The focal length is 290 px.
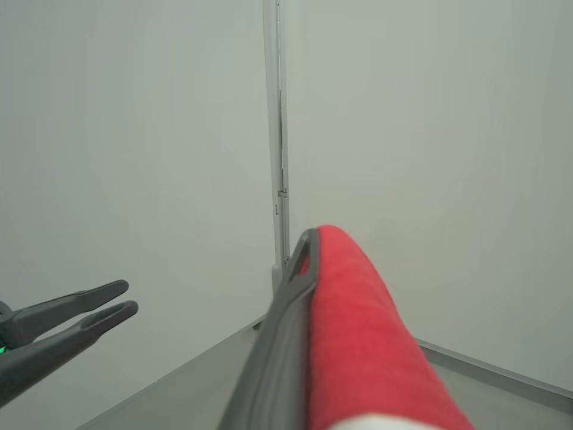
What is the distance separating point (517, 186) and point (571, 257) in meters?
0.19

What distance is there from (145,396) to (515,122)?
1.17 meters

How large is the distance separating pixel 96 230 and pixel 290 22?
823 millimetres

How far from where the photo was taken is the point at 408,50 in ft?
2.38

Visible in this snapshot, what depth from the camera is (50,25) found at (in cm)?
51.1

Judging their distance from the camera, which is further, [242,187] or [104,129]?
[242,187]

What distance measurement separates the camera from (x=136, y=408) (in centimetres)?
78.5

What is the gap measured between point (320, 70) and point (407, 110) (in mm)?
310

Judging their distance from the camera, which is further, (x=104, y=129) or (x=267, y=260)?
(x=267, y=260)

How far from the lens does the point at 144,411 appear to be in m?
0.78

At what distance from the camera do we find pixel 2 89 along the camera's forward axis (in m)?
0.48

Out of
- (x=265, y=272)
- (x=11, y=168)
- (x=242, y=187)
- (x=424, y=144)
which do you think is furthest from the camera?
(x=265, y=272)

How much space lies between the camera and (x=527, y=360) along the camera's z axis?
2.219 ft

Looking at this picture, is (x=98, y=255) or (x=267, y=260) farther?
(x=267, y=260)

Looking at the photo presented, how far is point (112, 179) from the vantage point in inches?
24.75

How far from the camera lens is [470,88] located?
657 millimetres

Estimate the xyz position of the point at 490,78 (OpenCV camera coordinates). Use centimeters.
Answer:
(47.0, -31.6, 62.8)

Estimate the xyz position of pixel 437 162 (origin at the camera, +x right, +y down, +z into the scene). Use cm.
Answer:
(39.6, -13.8, 73.7)

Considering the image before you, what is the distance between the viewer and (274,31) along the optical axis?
88.6cm

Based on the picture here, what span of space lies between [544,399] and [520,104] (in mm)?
743

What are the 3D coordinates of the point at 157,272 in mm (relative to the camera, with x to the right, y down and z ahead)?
(-313, 140, 734)

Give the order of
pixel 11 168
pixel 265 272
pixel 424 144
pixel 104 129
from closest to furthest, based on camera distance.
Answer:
pixel 11 168
pixel 104 129
pixel 424 144
pixel 265 272

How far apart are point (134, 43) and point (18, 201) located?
0.38 metres
